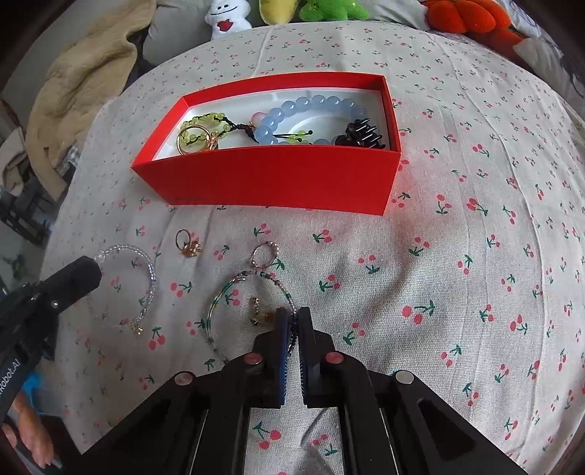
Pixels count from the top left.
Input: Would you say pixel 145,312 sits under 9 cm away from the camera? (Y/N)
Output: N
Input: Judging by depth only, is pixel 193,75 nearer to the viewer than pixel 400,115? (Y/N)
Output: N
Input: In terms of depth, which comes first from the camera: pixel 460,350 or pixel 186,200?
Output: pixel 460,350
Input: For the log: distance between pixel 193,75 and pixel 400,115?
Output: 34.6 cm
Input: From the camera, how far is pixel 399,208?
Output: 13.4 cm
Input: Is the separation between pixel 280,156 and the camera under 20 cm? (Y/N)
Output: Y
